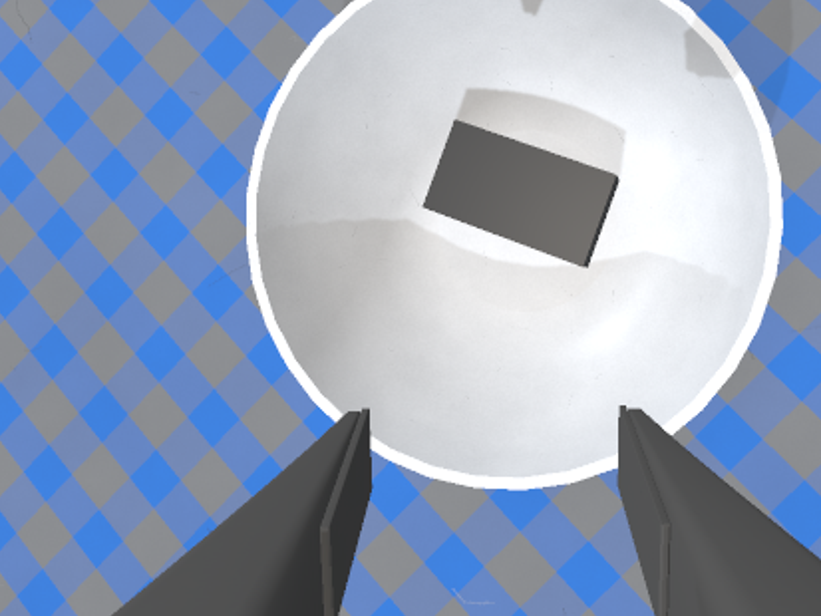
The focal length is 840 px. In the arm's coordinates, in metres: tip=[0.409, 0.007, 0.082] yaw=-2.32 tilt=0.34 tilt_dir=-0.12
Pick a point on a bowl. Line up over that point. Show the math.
Bowl: pixel (472, 305)
Where the gripper would land: (563, 380)
Gap right in the picture ~ -0.030 m
Gap up in the picture ~ 0.021 m
Picture right, in the arm's axes = (cos(yaw), sin(yaw)) = (cos(-2.32), sin(-2.32)) = (-0.681, -0.732)
Picture up, in the arm's axes = (-sin(yaw), cos(yaw)) = (0.732, -0.681)
Move = gap right * picture right + gap up * picture up = -0.030 * (-0.681, -0.732) + 0.021 * (0.732, -0.681) = (0.036, 0.008) m
New position = tip + move = (0.409, 0.007) + (0.036, 0.008) = (0.445, 0.015) m
Distance to move = sqrt(0.036**2 + 0.008**2) = 0.037 m
Lined up to begin with (within 0.02 m)? 0.037 >= 0.02, so no
